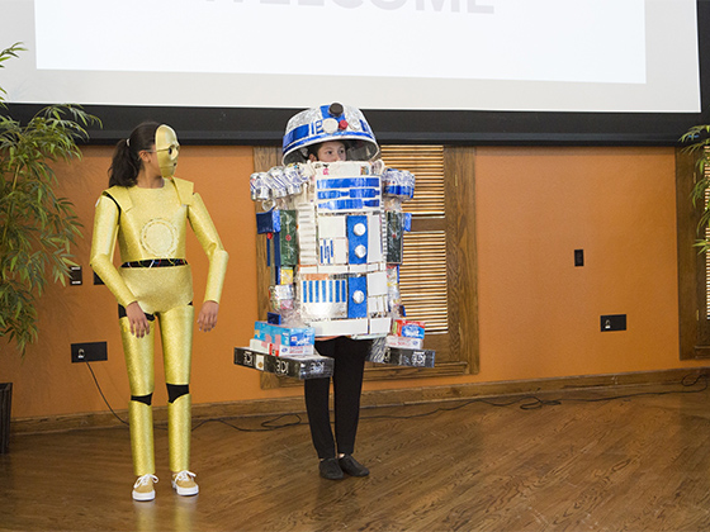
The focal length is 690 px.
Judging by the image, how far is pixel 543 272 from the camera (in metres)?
4.34

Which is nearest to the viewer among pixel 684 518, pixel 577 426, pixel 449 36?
pixel 684 518

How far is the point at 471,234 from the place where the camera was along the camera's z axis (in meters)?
4.21

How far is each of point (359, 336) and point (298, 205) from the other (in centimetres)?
54

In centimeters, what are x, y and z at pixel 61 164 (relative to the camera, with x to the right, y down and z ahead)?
(-157, -55, 368)

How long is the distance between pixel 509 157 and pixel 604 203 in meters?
0.70

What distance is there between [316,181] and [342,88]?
63.8 inches

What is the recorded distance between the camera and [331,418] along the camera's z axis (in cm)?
386

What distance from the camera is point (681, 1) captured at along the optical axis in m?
4.49

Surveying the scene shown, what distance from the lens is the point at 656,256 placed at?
14.8ft

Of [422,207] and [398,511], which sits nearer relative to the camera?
[398,511]

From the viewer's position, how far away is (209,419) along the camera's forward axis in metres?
3.82

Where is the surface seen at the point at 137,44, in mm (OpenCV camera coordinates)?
(-1164, -1185, 3696)

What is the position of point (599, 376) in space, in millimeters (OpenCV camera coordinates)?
(1543, 702, 4410)

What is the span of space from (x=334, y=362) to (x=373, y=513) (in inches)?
22.7

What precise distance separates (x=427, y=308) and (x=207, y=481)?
72.7 inches

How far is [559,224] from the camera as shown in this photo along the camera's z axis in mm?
4367

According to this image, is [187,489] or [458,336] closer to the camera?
[187,489]

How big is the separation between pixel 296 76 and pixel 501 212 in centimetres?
148

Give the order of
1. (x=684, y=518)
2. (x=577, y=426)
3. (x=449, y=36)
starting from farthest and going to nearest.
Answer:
1. (x=449, y=36)
2. (x=577, y=426)
3. (x=684, y=518)

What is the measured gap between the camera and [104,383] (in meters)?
3.74

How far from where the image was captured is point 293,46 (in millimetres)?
3903

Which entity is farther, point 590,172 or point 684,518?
point 590,172
